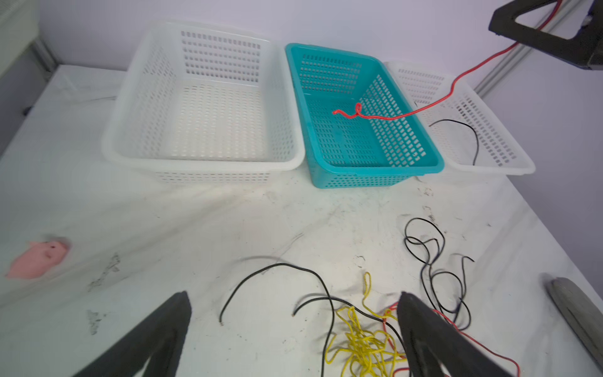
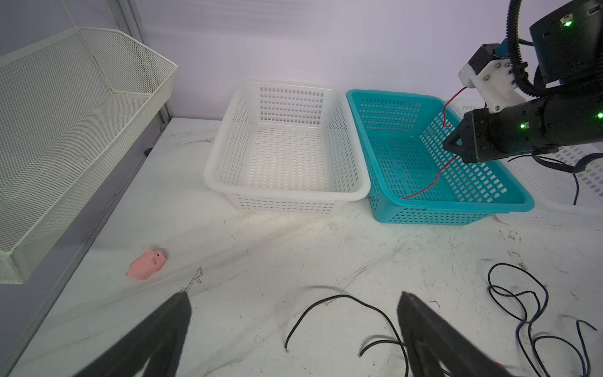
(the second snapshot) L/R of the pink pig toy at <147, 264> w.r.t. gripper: Left
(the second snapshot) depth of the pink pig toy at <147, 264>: 31.1 centimetres
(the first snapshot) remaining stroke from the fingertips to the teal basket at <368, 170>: 25.2 centimetres
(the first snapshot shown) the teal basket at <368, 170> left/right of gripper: Right
